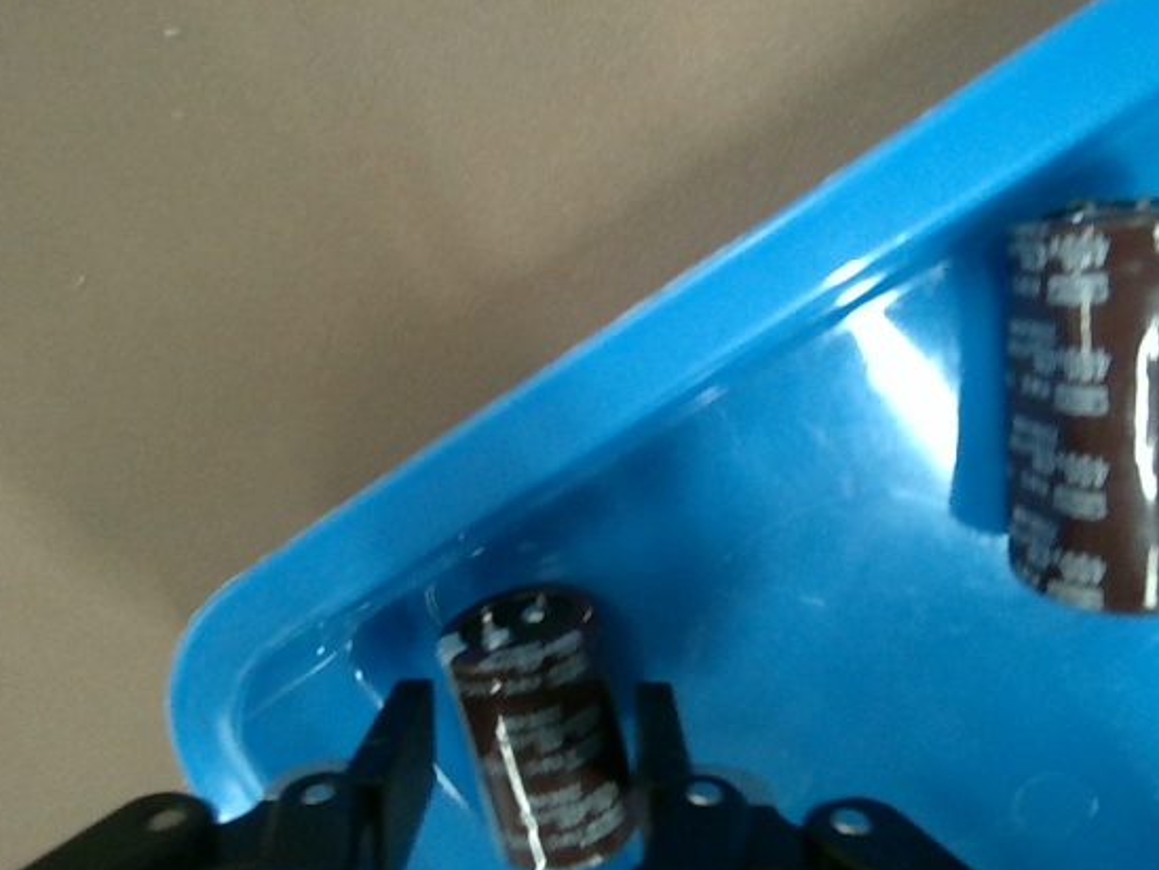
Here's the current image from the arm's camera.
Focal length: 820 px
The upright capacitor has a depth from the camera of 0.139m.
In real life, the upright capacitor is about 0.052m long.
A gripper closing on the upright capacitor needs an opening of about 0.026m.
